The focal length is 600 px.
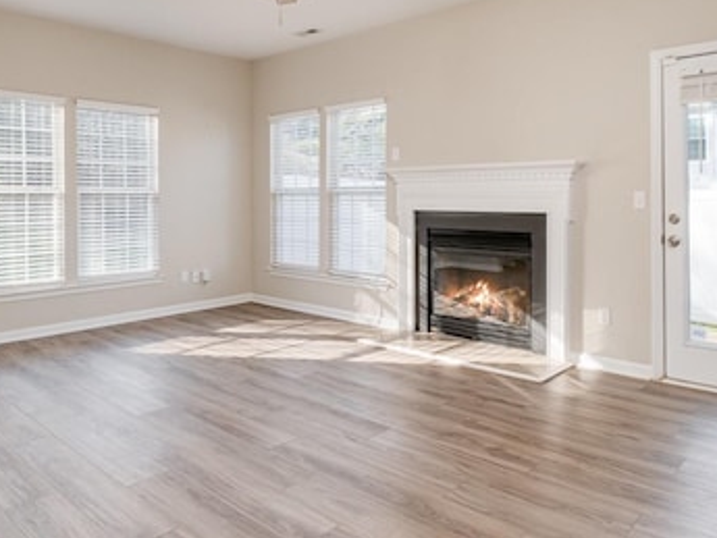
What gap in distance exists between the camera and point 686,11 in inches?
147

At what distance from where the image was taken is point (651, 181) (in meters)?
3.99

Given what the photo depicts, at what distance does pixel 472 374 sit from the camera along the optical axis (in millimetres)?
4346

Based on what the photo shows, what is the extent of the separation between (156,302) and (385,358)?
2900 mm

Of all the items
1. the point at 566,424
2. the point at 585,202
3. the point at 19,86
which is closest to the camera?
the point at 566,424

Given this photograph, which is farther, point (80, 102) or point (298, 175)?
point (298, 175)

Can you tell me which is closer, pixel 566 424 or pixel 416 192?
pixel 566 424

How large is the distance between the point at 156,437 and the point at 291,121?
425 centimetres

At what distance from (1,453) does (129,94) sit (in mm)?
3954

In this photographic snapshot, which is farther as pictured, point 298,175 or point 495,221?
point 298,175

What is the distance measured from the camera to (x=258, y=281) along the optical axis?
23.9 feet

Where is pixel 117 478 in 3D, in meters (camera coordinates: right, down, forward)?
(-1.09, 0.93, 2.87)

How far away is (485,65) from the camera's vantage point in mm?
4848

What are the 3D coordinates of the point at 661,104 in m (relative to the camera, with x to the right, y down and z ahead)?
(2.05, -1.12, 3.90)

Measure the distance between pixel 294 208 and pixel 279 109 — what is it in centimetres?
117

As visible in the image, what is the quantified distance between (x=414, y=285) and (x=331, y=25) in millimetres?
2615

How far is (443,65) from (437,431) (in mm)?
3240

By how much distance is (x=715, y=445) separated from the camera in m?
3.12

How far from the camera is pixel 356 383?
420 centimetres

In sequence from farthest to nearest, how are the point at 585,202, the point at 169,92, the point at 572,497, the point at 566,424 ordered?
the point at 169,92 → the point at 585,202 → the point at 566,424 → the point at 572,497

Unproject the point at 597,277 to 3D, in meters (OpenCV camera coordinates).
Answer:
(1.75, 0.04, 4.37)

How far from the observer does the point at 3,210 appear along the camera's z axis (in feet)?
17.5

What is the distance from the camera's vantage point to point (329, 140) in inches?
248
